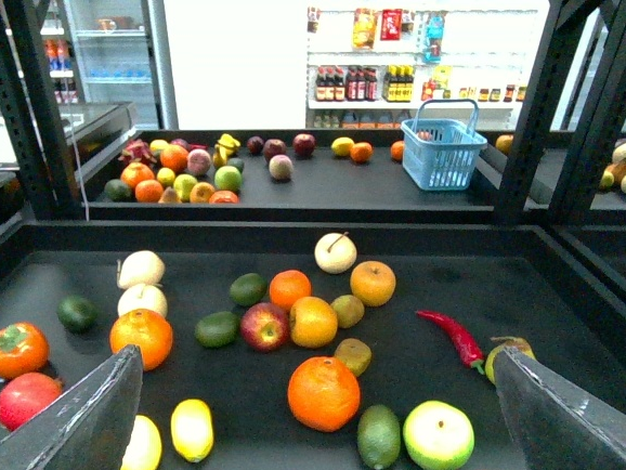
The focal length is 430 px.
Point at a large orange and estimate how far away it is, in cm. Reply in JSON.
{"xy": [323, 393], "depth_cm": 56.5}
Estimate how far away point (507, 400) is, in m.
0.09
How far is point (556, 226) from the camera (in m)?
1.00
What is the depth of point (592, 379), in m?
0.67
